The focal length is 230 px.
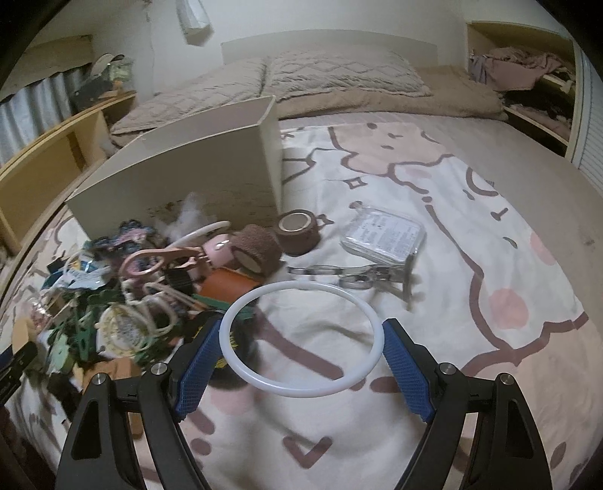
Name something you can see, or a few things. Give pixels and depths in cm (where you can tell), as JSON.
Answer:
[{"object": "open beige box", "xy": [211, 173], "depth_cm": 20.1}, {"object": "clear flat packet", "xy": [384, 236]}, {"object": "thin white ring", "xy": [241, 364]}]

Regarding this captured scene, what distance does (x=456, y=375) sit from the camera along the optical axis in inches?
2.46

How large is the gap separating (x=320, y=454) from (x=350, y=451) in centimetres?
1.7

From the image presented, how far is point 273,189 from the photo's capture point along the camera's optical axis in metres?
0.226

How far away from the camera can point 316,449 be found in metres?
0.099

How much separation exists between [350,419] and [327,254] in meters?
0.138

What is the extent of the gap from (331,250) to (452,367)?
0.511 feet

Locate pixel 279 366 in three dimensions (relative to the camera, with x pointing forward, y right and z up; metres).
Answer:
(0.143, -0.016, -0.071)

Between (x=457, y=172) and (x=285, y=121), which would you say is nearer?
(x=457, y=172)

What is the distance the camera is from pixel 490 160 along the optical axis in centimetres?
36.4

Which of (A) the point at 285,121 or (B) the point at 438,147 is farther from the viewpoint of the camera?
(A) the point at 285,121

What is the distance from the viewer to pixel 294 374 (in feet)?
0.452

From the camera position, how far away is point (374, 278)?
17.9 centimetres

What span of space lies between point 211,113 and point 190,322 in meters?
0.402

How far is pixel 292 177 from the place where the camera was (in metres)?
0.332

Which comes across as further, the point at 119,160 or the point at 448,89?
the point at 448,89

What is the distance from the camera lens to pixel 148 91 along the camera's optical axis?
2.710ft

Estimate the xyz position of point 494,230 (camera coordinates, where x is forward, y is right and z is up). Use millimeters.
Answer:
(200, 220, 33)
